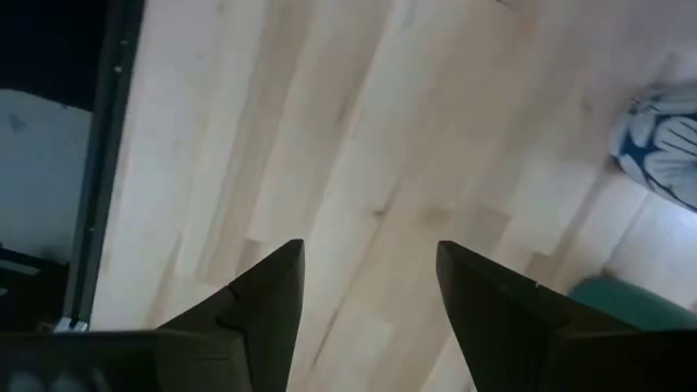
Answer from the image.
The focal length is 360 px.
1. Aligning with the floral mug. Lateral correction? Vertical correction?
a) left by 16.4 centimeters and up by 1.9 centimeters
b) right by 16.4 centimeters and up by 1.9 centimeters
b)
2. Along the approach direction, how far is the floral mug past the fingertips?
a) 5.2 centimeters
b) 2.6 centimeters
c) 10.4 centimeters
c)
